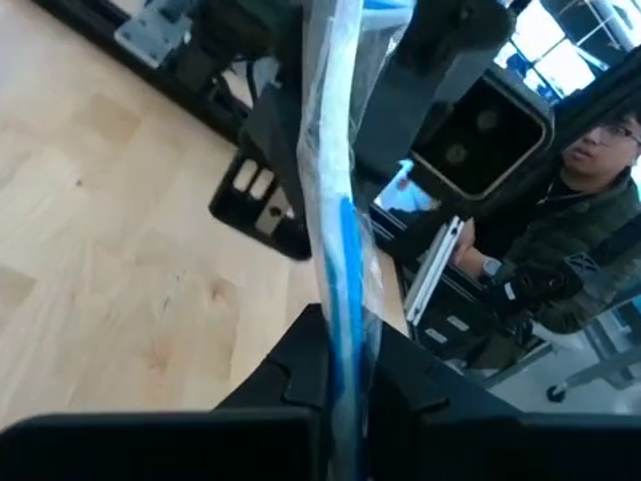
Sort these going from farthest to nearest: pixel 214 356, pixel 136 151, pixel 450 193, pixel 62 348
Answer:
pixel 136 151 > pixel 214 356 > pixel 62 348 > pixel 450 193

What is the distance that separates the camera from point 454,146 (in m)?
0.192

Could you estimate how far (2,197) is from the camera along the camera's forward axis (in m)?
0.258

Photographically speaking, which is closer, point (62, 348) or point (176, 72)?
point (62, 348)

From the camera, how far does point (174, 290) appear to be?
31.2 centimetres

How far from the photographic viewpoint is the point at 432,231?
1.947ft

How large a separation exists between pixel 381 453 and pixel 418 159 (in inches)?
5.80

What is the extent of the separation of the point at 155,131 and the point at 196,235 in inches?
4.85

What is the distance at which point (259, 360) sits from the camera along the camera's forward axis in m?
0.330

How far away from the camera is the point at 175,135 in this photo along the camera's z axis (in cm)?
42.7

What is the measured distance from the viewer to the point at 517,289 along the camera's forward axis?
0.719m

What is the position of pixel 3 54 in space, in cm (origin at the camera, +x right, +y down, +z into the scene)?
(-25.4, -14.9, 32.9)

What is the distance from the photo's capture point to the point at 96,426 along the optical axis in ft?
0.112

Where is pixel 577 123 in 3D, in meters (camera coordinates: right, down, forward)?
(0.284, -0.129, 0.493)

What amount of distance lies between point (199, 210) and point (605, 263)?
2.217 feet

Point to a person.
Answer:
(580,201)

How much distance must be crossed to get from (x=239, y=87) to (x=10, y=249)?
0.380 meters

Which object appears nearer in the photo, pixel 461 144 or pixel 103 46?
pixel 461 144
